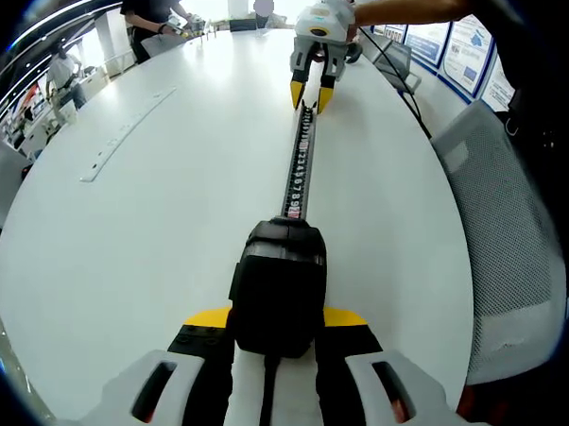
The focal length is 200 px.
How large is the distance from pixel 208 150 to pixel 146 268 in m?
0.168

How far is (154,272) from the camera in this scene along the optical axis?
15.8 centimetres

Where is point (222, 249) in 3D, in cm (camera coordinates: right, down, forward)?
(-5.8, 3.4, 17.7)

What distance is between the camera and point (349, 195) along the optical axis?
220 millimetres

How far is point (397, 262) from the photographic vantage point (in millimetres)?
182

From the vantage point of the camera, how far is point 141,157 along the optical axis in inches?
9.33

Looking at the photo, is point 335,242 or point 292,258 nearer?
point 292,258

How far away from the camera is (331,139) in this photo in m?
0.273

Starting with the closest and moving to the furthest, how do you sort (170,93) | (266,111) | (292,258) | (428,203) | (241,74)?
(292,258) < (428,203) < (266,111) < (170,93) < (241,74)

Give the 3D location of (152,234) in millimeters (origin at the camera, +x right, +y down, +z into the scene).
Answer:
(-140, 23, 178)

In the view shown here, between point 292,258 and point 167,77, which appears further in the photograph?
point 167,77

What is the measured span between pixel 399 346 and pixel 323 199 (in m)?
0.177

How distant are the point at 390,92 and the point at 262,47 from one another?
0.546 meters

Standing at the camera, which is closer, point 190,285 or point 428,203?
point 190,285

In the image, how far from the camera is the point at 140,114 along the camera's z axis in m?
0.307

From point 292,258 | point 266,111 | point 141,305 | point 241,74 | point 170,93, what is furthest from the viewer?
point 241,74

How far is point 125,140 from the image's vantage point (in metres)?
0.261

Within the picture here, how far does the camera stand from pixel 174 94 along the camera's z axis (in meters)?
0.349

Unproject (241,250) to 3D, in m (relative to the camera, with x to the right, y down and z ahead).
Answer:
(-0.040, 0.035, 0.178)

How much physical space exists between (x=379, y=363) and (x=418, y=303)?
0.153 metres

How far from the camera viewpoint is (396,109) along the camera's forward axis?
1.224 feet

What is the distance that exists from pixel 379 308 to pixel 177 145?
1.063 feet

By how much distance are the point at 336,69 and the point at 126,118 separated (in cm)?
44.3
